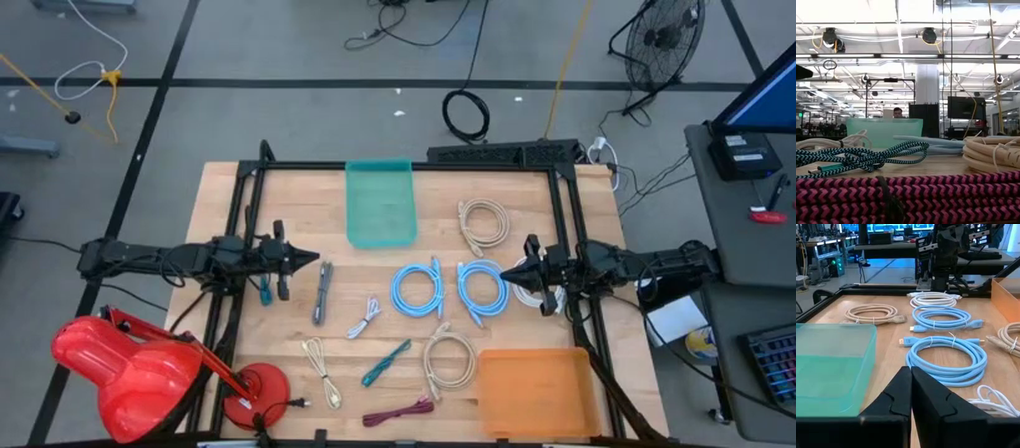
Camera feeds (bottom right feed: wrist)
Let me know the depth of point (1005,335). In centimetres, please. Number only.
41.8
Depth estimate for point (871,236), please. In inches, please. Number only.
40.7
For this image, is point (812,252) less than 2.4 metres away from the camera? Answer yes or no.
No.
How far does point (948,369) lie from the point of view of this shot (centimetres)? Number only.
32.0
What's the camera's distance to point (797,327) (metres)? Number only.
0.381
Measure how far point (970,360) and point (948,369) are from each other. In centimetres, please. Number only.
8.0
